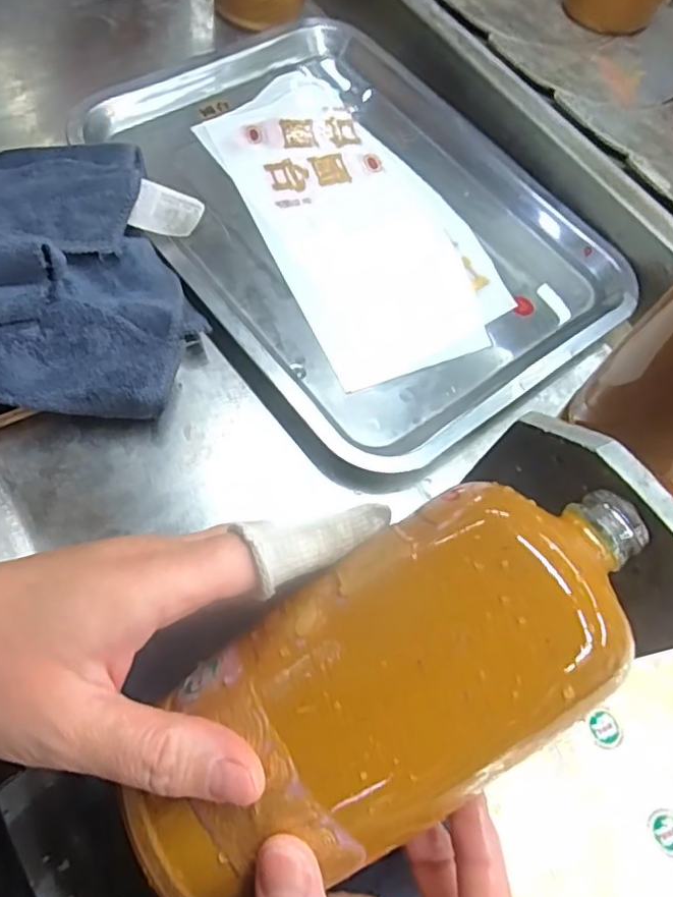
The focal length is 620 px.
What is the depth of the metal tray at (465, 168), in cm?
42.3
